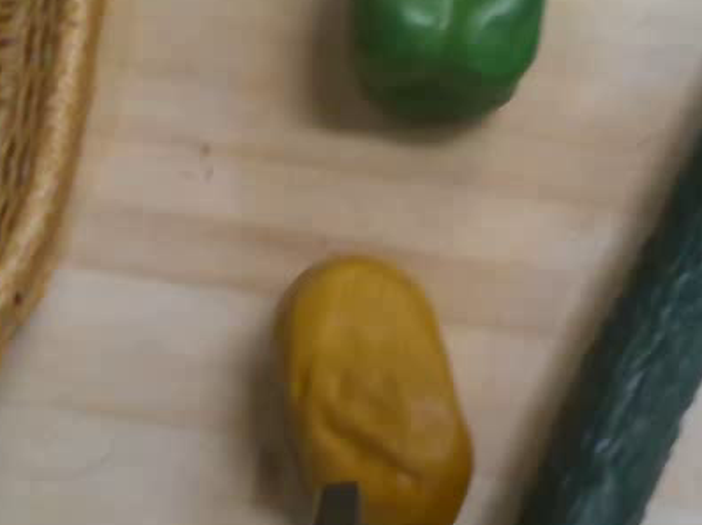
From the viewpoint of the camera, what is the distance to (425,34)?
0.322m

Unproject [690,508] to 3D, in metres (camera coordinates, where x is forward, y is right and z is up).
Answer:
(0.334, 0.109, -0.079)

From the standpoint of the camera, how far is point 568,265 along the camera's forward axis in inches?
14.03

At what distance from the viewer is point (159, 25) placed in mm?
383

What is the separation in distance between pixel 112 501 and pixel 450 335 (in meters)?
0.121

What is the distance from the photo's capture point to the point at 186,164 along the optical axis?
37.0 centimetres

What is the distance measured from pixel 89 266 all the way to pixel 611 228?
0.175 m

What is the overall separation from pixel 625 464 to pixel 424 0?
0.487ft

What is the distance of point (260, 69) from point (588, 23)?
0.381 ft

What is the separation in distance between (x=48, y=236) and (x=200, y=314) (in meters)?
0.072

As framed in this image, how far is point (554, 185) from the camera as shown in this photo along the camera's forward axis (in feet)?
1.195

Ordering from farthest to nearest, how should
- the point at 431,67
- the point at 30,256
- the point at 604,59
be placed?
the point at 604,59 → the point at 431,67 → the point at 30,256

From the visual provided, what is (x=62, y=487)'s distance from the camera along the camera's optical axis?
1.117 ft

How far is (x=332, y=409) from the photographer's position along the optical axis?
0.950 ft

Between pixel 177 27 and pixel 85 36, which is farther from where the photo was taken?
pixel 177 27

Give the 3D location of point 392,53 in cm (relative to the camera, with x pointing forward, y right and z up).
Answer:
(32.8, 1.3, 6.3)

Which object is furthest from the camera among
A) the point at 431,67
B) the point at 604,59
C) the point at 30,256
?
the point at 604,59

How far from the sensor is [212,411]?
346mm

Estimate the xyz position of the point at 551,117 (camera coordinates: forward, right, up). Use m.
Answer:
(0.371, 0.069, 0.050)

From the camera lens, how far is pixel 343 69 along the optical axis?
37.8 centimetres

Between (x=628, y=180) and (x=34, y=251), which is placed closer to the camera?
(x=34, y=251)

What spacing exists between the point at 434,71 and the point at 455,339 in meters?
0.087

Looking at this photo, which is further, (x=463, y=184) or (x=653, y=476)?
(x=463, y=184)
